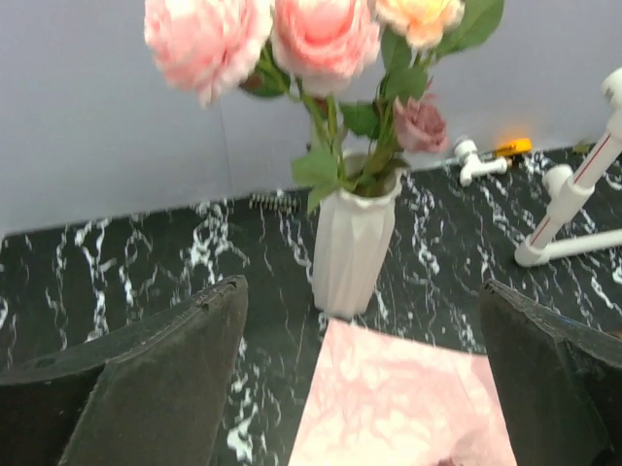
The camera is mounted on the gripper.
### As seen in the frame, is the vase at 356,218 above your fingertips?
yes

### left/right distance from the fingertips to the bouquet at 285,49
47 millimetres to the left

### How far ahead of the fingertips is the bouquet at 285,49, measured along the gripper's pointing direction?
166 millimetres

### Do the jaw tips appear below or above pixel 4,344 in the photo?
above

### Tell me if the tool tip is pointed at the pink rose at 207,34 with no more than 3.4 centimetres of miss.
no

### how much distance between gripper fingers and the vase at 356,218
249 millimetres

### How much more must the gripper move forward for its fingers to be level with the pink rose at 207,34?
127 millimetres

